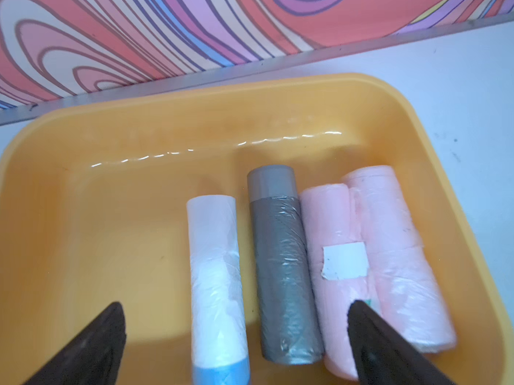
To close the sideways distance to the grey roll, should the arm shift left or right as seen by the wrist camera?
Right.
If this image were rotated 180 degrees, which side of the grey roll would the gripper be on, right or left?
Right.
